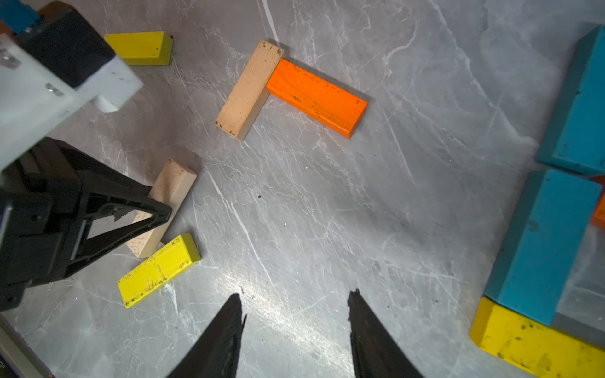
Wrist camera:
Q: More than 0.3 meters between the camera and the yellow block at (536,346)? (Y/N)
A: N.
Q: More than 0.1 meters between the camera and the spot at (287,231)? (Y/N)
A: Y.
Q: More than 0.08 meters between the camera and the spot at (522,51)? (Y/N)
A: Y.
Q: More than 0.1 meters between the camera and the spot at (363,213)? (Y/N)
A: Y.
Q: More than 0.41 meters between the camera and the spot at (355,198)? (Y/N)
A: N.
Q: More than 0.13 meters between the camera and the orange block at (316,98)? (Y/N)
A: Y.
